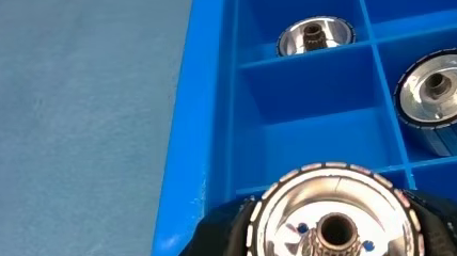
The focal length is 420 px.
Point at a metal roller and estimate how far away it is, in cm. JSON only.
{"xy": [335, 248], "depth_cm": 8.7}
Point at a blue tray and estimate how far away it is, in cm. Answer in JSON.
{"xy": [259, 114], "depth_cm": 17.3}
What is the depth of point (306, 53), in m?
0.154
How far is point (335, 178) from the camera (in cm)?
9.8
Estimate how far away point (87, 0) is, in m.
0.289
